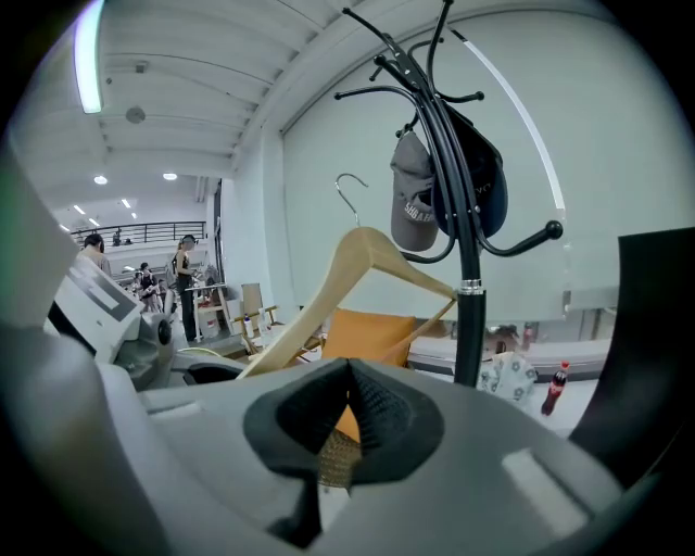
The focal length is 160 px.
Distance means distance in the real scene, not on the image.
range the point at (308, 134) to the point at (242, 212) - 1206 mm
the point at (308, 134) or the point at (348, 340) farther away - the point at (308, 134)
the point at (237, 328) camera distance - 2025 mm
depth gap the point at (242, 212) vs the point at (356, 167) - 834 mm
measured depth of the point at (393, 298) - 832 mm
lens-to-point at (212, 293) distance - 2402 mm
